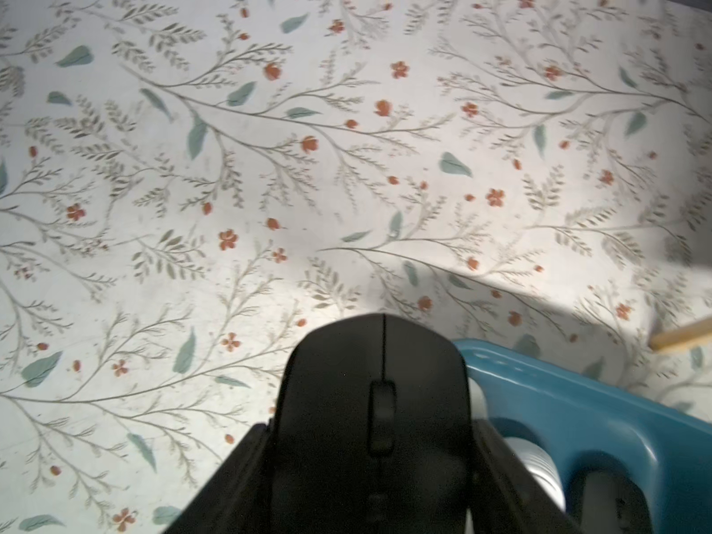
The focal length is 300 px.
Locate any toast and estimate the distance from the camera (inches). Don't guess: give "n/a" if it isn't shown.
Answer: n/a
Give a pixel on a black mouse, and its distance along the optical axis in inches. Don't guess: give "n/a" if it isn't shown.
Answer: column 372, row 369, 3 inches
